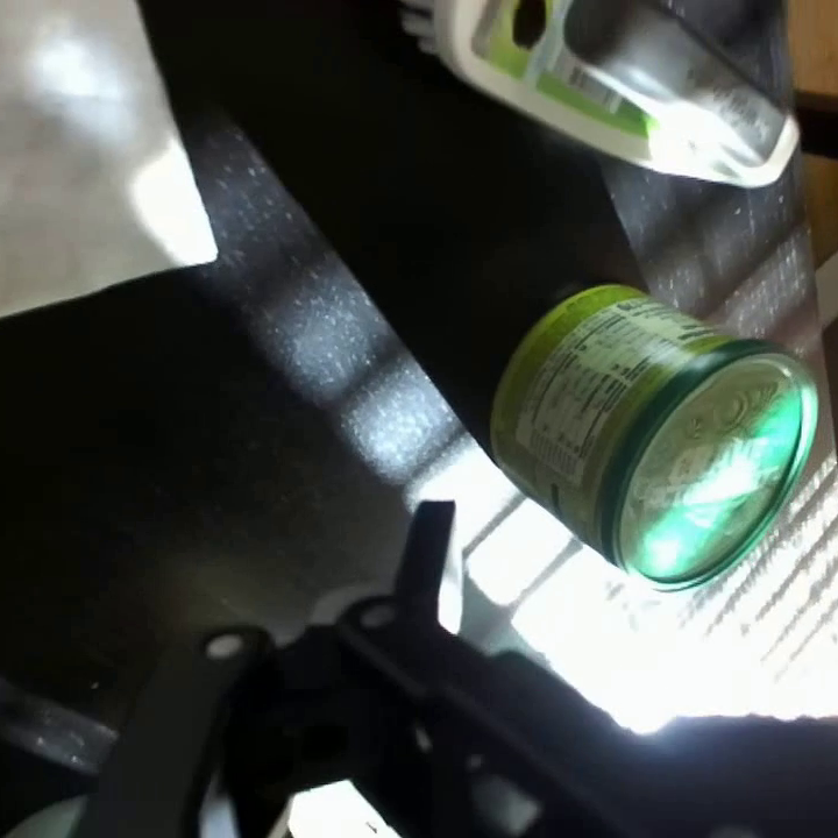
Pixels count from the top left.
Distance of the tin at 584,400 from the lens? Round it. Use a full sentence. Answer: Along the camera's viewing axis, the tin at 584,400 is 26 centimetres out.
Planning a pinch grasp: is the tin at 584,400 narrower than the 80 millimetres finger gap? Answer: nope
